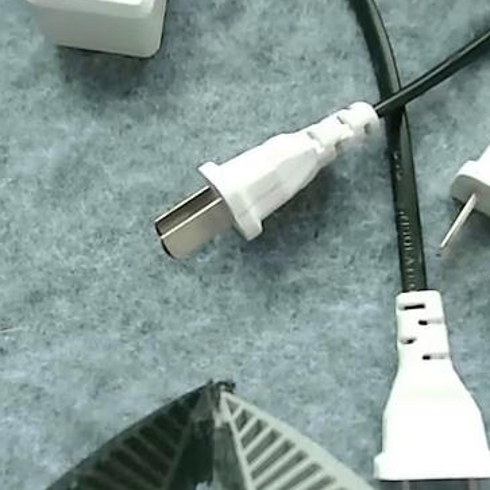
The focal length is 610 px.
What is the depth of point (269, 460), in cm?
10.6
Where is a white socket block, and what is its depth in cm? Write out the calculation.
Location: (118, 18)
Opposite edges: (35, 20), (162, 20)
Span in the image = 162 - 35 = 127 px
Real span ≈ 2.9 cm
Depth = focal length * real span / span in the image = 610 * 2.9 / 127 = 13.9 cm
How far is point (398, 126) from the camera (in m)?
0.14
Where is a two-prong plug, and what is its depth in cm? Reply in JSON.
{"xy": [435, 439], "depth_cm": 12.0}
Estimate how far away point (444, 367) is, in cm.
12.5
